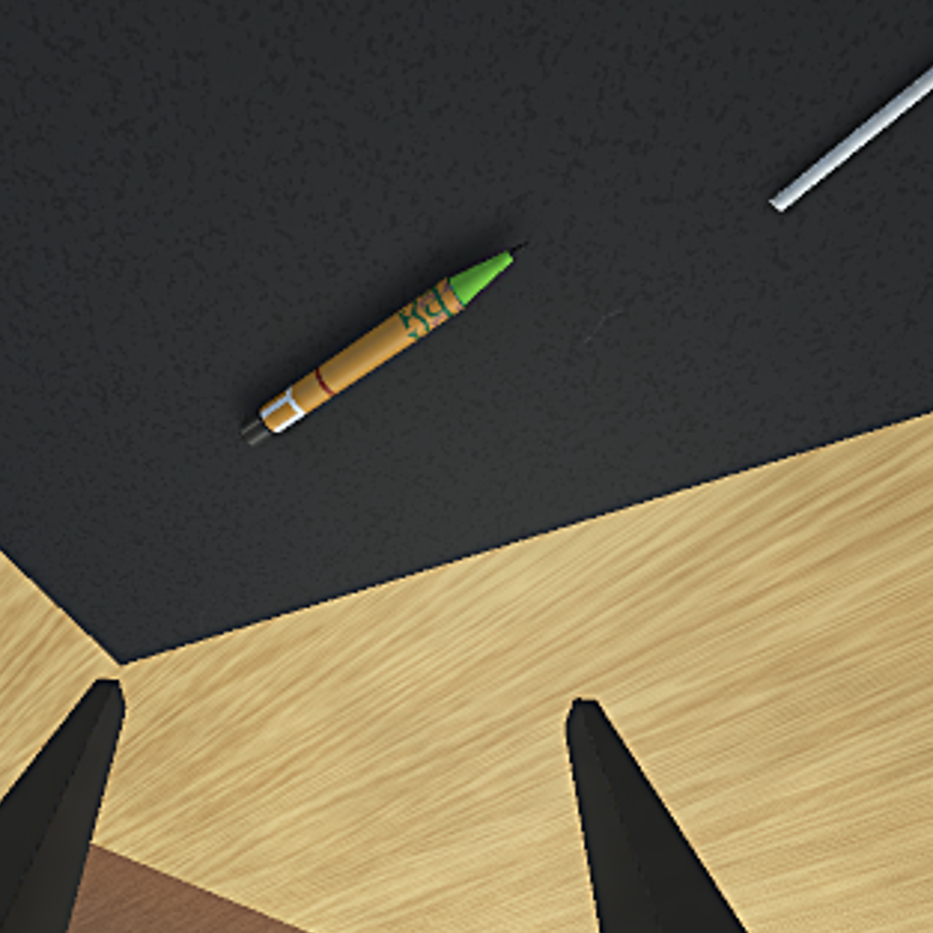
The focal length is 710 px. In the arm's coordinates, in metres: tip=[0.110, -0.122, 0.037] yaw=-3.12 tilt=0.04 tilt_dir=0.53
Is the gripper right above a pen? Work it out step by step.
Pen: at (374, 350)
Where the gripper would land: (375, 388)
Offset right in the picture ≈ -0.001 m
Offset up in the picture ≈ 0.017 m
Picture right, in the arm's axes = (cos(yaw), sin(yaw)) = (cos(-3.12), sin(-3.12)) = (-1.000, -0.022)
Picture up, in the arm's axes = (-sin(yaw), cos(yaw)) = (0.022, -1.000)
Move = offset right × picture right + offset up × picture up = -0.001 × (-1.000, -0.022) + 0.017 × (0.022, -1.000) = (0.001, -0.017) m
New position = tip + move = (0.110, -0.122) + (0.001, -0.017) = (0.111, -0.139) m
Distance to move = √(0.001² + (-0.017)²) = 0.017 m
Lined up (within 0.02 m)? 0.017 < 0.02, so yes
